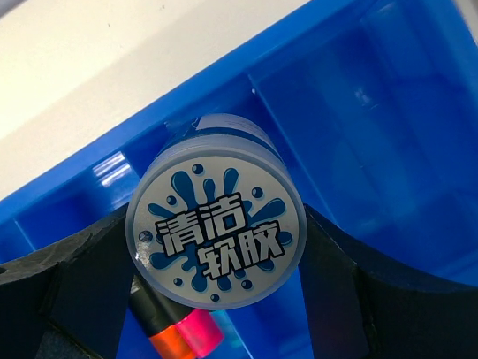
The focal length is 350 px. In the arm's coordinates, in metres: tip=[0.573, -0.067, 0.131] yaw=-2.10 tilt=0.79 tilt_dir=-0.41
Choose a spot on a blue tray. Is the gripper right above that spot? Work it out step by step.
Blue tray: at (371, 89)
Where the gripper would land: (217, 210)
Error right in the image ≈ 0.088 m
Error up in the image ≈ 0.063 m
Image right, in the arm's axes = (cos(yaw), sin(yaw)) = (cos(-2.10), sin(-2.10)) = (-0.505, -0.863)
Image up, in the arm's axes = (-sin(yaw), cos(yaw)) = (0.863, -0.505)
Move = error right · image right + error up · image up = 0.088 · (-0.505, -0.863) + 0.063 · (0.863, -0.505) = (0.010, -0.108) m
Goal = tip + move = (0.573, -0.067) + (0.010, -0.108) = (0.583, -0.175) m
Distance to move = √(0.010² + (-0.108)²) = 0.108 m
Lined up (within 0.02 m)? 0.108 ≥ 0.02, so no
